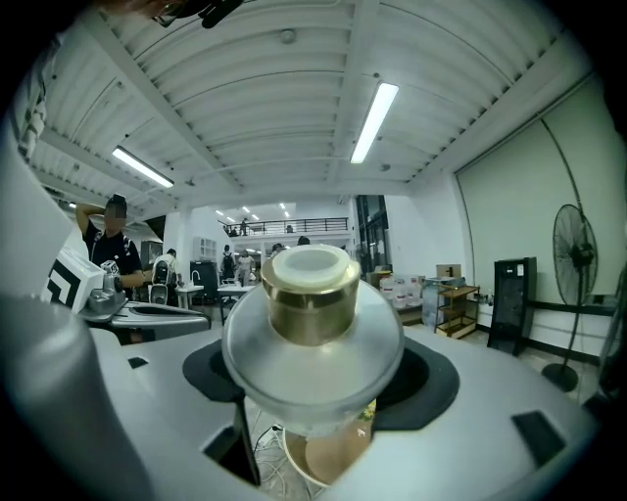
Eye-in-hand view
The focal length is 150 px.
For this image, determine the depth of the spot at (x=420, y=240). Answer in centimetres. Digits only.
286.0
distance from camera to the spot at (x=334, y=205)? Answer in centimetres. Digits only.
649.6
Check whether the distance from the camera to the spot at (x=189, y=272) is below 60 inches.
nope
